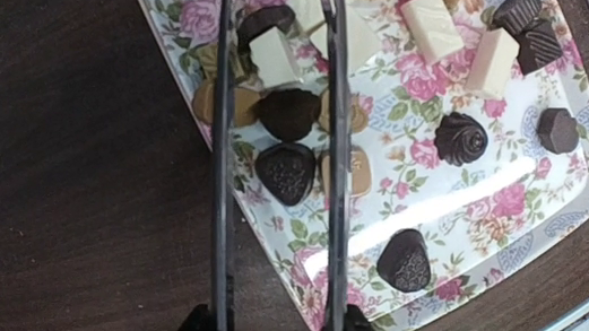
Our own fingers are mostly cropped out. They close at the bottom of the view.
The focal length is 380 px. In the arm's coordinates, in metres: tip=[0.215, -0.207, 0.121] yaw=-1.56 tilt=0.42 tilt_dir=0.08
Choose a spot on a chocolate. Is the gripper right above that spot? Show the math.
Chocolate: at (461, 139)
Going straight down, the gripper lands at: (282, 222)
Error right in the image ≈ 0.090 m
Error up in the image ≈ 0.045 m
Image right, in the arm's axes = (cos(yaw), sin(yaw)) = (cos(-1.56), sin(-1.56)) = (0.011, -1.000)
Image up, in the arm's axes = (-sin(yaw), cos(yaw)) = (1.000, 0.011)
Move = error right × image right + error up × image up = 0.090 × (0.011, -1.000) + 0.045 × (1.000, 0.011) = (0.046, -0.090) m
Target = tip + move = (0.215, -0.207) + (0.046, -0.090) = (0.261, -0.297) m
Distance to move = √(0.046² + (-0.090)²) = 0.101 m
Lined up (within 0.02 m)? 0.101 ≥ 0.02, so no
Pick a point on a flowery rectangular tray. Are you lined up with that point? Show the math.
Flowery rectangular tray: at (486, 216)
Going straight down, the gripper lands at: (282, 222)
Error right in the image ≈ 0.120 m
Error up in the image ≈ -0.001 m
Image right, in the arm's axes = (cos(yaw), sin(yaw)) = (cos(-1.56), sin(-1.56)) = (0.011, -1.000)
Image up, in the arm's axes = (-sin(yaw), cos(yaw)) = (1.000, 0.011)
Move = error right × image right + error up × image up = 0.120 × (0.011, -1.000) + (-0.001) × (1.000, 0.011) = (0.000, -0.120) m
Target = tip + move = (0.215, -0.207) + (0.000, -0.120) = (0.215, -0.327) m
Distance to move = √(0.000² + (-0.120)²) = 0.120 m
Lined up (within 0.02 m)? 0.120 ≥ 0.02, so no
